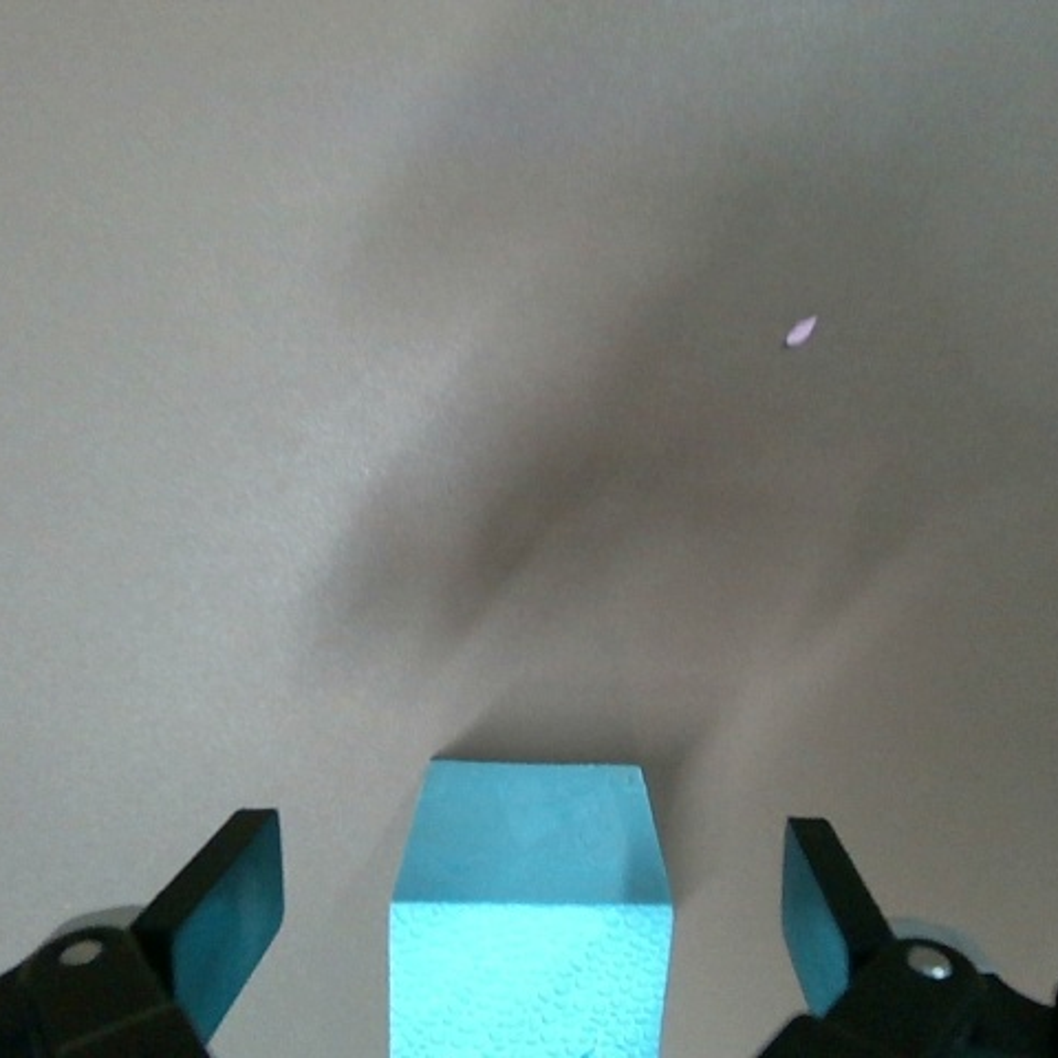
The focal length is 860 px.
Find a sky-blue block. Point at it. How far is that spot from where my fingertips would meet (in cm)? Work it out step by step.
Where the fingertips would meet: at (532, 861), depth ≈ 16.4 cm
Sky-blue block: at (532, 898), depth ≈ 17.7 cm
Forward = object depth - fingertip depth = 17.7 - 16.4 = 1.3 cm
Right of the fingertips ≈ -0.1 cm
Down from the fingertips ≈ 1.3 cm
Total distance = √(forward² + right² + down²) = √(1.3² + (-0.1)² + 1.3²) = 1.8 cm
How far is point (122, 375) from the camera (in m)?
0.209
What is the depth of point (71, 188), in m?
0.199
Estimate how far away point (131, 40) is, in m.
0.193
